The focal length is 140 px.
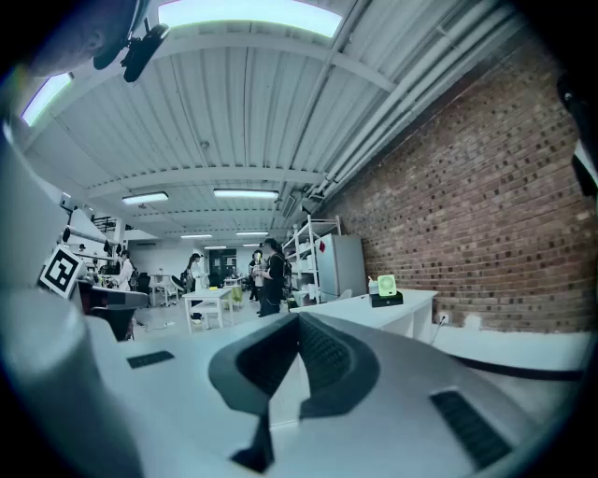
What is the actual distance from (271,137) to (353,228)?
1.96 meters

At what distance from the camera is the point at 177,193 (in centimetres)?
265.8

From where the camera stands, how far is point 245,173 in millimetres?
2301

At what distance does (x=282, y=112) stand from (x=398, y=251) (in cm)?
225.2

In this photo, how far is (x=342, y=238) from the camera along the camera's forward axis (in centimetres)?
198.2

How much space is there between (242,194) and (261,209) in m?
1.70

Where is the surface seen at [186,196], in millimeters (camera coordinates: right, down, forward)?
(-2807, -1108, 2868)

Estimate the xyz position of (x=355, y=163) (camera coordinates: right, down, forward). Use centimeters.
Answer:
(83.6, -116.5, 189.2)

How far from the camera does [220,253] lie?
15.922 ft

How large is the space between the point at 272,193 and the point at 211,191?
5.203ft

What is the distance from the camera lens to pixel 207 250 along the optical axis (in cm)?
491.7

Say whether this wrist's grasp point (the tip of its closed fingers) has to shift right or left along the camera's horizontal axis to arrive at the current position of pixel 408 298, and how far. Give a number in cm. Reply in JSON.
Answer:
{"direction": "right", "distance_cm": 94.3}

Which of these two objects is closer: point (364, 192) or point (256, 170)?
point (364, 192)

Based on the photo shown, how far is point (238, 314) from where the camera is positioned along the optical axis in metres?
3.26

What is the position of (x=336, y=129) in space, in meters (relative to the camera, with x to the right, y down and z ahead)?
(0.533, -1.618, 1.697)

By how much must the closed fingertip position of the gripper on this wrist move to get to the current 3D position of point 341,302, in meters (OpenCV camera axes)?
(0.389, 0.515, 1.106)

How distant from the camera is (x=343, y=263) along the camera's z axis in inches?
75.00

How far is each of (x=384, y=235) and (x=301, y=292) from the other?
1.86 metres

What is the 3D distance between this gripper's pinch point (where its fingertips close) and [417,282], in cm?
179.4

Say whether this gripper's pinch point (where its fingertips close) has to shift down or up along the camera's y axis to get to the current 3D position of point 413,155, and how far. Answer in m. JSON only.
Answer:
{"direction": "up", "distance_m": 1.027}

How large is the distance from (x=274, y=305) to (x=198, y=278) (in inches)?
51.02

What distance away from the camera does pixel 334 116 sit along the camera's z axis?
58.67 inches

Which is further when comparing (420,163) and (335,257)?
(335,257)

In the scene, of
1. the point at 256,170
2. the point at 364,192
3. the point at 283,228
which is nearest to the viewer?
the point at 364,192

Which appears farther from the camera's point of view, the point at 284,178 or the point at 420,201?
the point at 284,178

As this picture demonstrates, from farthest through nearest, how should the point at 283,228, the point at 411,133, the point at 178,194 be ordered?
the point at 283,228 > the point at 178,194 > the point at 411,133

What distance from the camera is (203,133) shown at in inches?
57.25
